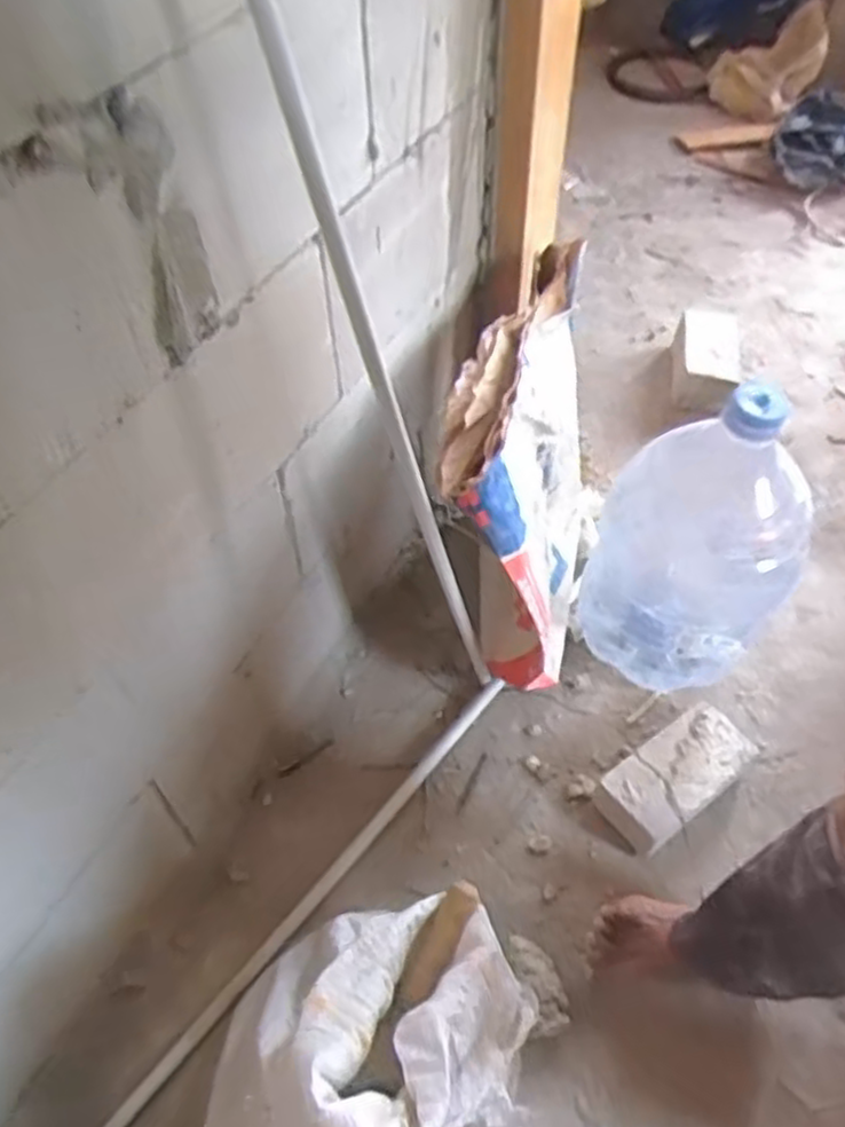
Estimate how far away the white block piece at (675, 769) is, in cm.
103.5
